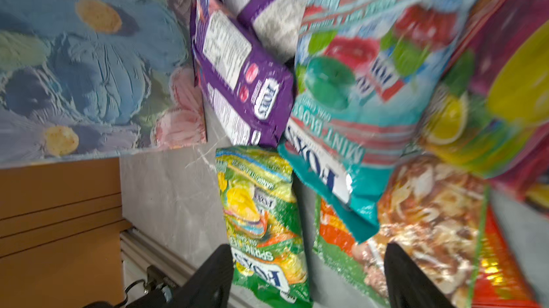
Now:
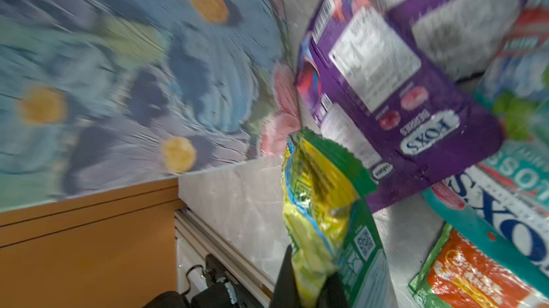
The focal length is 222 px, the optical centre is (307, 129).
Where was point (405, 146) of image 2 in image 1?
[258, 112]
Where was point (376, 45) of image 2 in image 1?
[224, 37]
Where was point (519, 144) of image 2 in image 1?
[302, 95]
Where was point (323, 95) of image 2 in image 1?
[208, 84]
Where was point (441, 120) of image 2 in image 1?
[268, 86]
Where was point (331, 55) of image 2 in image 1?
[204, 50]
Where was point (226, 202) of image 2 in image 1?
[161, 207]
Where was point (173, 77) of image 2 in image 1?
[55, 74]
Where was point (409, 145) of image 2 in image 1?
[259, 111]
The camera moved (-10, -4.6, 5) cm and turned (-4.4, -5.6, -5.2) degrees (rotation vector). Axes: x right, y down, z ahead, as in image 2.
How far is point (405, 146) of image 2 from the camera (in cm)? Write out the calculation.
In image 1: (258, 112)
Lens distortion: small
Without the rotation = (258, 112) rotated by (4.4, 5.6, 5.2) degrees = (282, 92)
Parallax in x = 282 − 405 = -123 px
Pixels from centre = 282 − 307 = -25 px
Depth = (focal length × move right − pixels from centre × move ahead) ÷ parallax = (222 × (-10) − (-25) × 5) ÷ (-123) = (-2220 − (-125)) ÷ (-123) = -2095 ÷ (-123) = 17.0 cm
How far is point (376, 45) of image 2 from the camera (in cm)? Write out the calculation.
In image 1: (224, 37)
Lens distortion: small
Without the rotation = (224, 37) rotated by (4.4, 5.6, 5.2) degrees = (255, 13)
Parallax in x = 255 − 376 = -121 px
Pixels from centre = 255 − 307 = -52 px
Depth = (focal length × move right − pixels from centre × move ahead) ÷ parallax = (222 × (-10) − (-52) × 5) ÷ (-121) = (-2220 − (-260)) ÷ (-121) = -1960 ÷ (-121) = 16.2 cm
